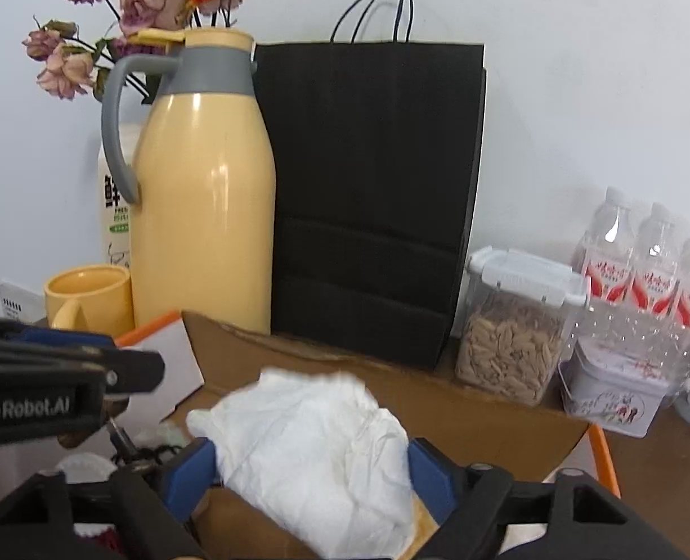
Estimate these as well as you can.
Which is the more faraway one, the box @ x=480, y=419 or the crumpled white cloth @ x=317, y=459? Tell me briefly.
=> The box.
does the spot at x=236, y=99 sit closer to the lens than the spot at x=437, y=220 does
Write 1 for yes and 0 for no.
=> 1
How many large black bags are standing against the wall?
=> One
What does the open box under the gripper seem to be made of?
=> Cardboard
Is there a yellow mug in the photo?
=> Yes, there is
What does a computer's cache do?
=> It keeps recently or often used data close at hand so it can be fetched more quickly.
